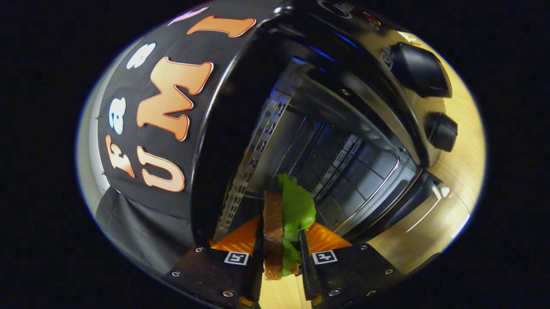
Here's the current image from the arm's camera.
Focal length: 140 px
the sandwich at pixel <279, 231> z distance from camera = 3.9 inches
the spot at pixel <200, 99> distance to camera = 15.7 inches
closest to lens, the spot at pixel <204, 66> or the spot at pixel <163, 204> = The spot at pixel <204, 66>
